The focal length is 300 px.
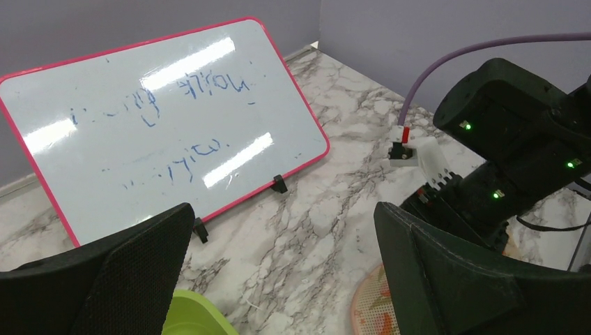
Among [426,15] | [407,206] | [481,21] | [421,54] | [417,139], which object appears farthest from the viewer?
[421,54]

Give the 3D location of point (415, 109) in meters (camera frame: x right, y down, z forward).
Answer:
(0.276, -0.144, 0.708)

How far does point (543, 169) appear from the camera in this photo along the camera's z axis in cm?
25.3

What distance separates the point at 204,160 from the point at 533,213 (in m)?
0.579

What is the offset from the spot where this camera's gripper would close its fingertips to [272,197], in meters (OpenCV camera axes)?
(-0.038, 0.027, 0.375)

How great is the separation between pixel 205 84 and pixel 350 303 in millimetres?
409

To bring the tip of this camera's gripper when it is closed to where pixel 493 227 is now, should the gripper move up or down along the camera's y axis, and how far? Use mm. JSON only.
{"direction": "down", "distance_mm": 39}

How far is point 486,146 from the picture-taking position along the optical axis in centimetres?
26.8

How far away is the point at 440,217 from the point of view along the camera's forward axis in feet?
1.031

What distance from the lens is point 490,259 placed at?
7.8cm

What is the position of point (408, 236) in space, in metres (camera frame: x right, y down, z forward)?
(0.039, 0.023, 0.107)

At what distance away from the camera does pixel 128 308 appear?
9.1cm

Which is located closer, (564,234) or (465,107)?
(465,107)

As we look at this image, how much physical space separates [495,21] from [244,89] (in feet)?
1.612

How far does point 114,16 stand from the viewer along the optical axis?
0.485 metres

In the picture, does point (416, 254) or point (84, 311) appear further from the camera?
point (416, 254)

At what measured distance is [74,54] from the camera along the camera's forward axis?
1.560 feet

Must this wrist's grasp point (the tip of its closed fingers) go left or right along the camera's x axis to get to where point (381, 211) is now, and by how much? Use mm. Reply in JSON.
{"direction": "right", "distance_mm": 46}

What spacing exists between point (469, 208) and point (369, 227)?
211 millimetres

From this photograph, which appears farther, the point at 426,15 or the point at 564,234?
the point at 426,15

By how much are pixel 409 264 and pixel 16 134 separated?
502mm

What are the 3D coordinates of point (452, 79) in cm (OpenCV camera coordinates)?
(34.6, -20.7, 67.3)

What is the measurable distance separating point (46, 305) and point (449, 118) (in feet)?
0.945

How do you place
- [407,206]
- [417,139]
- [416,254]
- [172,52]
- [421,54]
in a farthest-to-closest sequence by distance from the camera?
1. [421,54]
2. [172,52]
3. [417,139]
4. [407,206]
5. [416,254]

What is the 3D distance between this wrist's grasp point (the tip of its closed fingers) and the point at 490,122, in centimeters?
21.0

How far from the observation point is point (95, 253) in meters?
0.082

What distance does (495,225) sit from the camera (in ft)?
1.000
